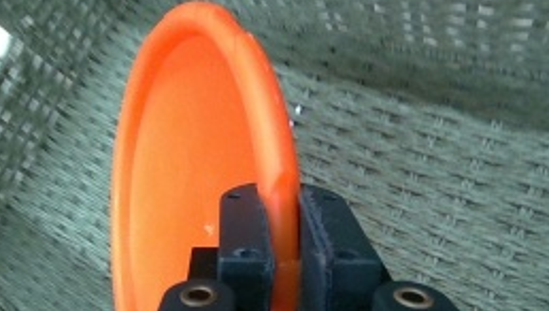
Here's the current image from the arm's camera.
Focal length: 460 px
Q: In the actual world, the point at (37, 160) is how far from the point at (262, 269)?
(1) 32.4 cm
(2) 21.0 cm
(3) 49.9 cm
A: 1
Q: What's the z-distance of the point at (101, 269) from the camera?
(1) 14.5 cm
(2) 111.5 cm
(3) 56.5 cm
(4) 28.6 cm
A: 4
Q: Tell me how far into the scene the point at (441, 233) sits, measured from the camera.
(1) 22.8 cm
(2) 11.5 cm
A: 1
Q: Distance of the point at (262, 269) from the lens?
(1) 17.8 cm
(2) 4.6 cm
(3) 7.2 cm
(4) 11.3 cm
A: 3
